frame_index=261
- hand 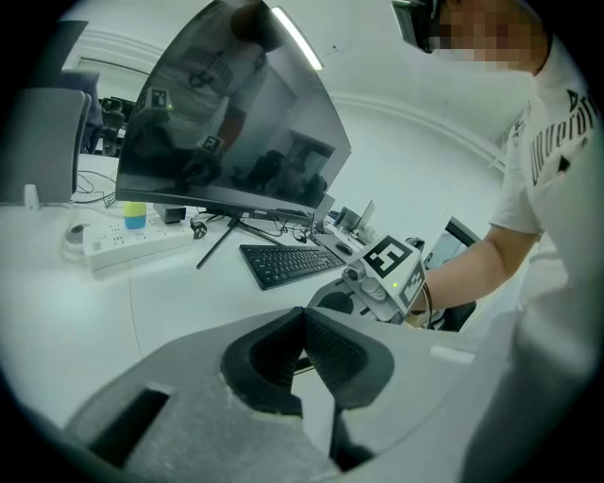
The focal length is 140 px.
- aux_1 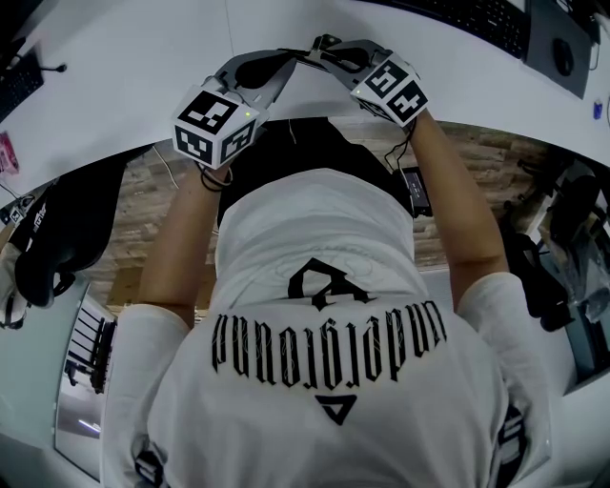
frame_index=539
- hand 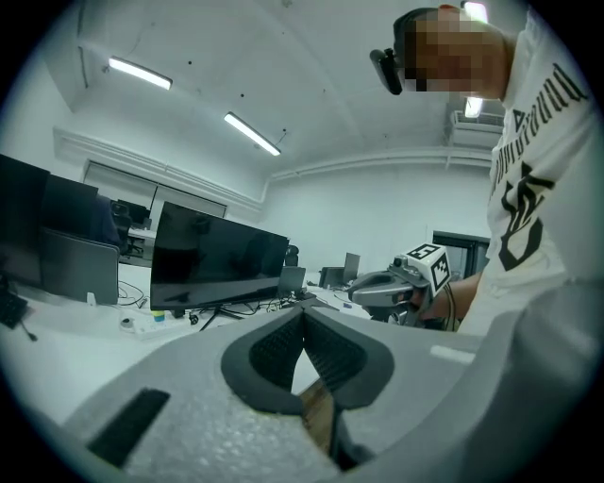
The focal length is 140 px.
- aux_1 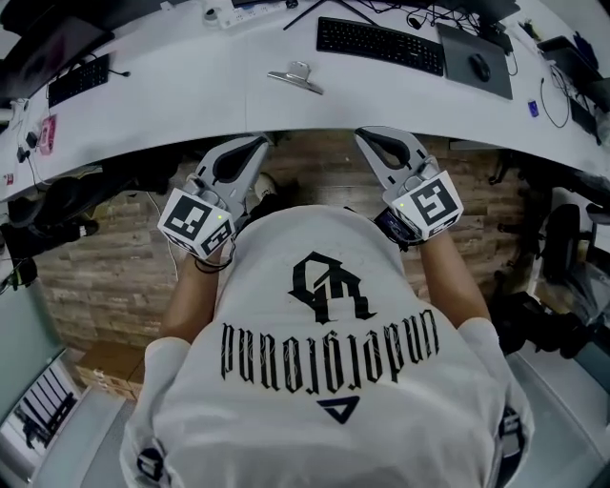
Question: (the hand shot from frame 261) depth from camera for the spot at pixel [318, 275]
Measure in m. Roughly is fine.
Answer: The distance from the camera to the spot at pixel [318, 275] is 0.5 meters.

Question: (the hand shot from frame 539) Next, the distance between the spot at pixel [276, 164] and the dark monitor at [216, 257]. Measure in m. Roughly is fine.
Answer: Measured point to point, the spot at pixel [276, 164] and the dark monitor at [216, 257] are 4.0 meters apart.

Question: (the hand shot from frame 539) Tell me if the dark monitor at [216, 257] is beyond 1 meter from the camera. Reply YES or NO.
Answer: NO

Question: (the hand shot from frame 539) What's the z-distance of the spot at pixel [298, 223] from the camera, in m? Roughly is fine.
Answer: The distance from the camera to the spot at pixel [298, 223] is 3.3 meters.

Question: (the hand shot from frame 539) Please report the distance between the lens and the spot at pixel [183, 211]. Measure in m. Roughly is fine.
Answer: The spot at pixel [183, 211] appears at a camera distance of 0.4 meters.

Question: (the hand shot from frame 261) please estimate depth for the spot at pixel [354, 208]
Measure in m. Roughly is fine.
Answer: The estimated depth of the spot at pixel [354, 208] from the camera is 2.3 meters.

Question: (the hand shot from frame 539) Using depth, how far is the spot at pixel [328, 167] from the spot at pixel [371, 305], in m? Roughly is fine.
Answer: Straight-line distance, the spot at pixel [328, 167] to the spot at pixel [371, 305]: 3.1 meters.

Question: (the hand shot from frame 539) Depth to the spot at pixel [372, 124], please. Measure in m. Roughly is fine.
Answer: Seen from the camera, the spot at pixel [372, 124] lies at a depth of 2.0 meters.

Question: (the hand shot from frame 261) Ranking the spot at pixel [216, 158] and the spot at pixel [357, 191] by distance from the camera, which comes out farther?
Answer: Seen from the camera, of the spot at pixel [216, 158] and the spot at pixel [357, 191] the further one is the spot at pixel [357, 191].

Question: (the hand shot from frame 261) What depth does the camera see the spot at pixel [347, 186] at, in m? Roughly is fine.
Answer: Measured from the camera, the spot at pixel [347, 186] is 2.4 meters away.

